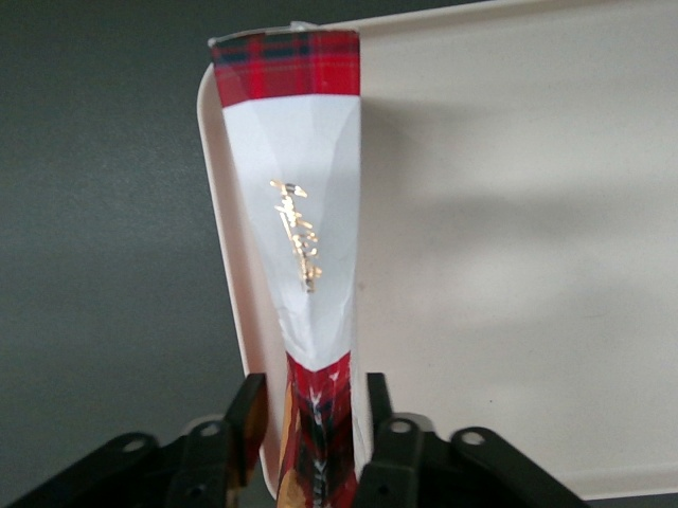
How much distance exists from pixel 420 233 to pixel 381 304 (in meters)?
0.044

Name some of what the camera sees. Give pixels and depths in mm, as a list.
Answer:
- red cookie box (303, 211): 109 mm
- pale cream tray (509, 265): 220 mm

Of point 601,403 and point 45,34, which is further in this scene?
point 601,403

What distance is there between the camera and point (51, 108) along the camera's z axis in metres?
0.215

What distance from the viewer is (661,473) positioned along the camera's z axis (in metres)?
0.237

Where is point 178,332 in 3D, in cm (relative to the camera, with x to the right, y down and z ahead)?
(-9.3, 4.2, 23.4)

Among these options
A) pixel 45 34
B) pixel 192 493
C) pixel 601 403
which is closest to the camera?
pixel 192 493

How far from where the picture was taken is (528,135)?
0.209 m

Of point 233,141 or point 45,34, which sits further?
point 45,34

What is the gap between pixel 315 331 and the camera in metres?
0.113

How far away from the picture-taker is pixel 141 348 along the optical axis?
236 mm

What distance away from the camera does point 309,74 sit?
10.6 cm

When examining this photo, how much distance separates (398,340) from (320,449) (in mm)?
117

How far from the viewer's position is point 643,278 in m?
0.219

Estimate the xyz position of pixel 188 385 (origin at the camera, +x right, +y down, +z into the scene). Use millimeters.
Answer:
(-90, 74, 239)

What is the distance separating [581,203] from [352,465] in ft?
0.578

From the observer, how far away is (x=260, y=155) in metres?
0.109
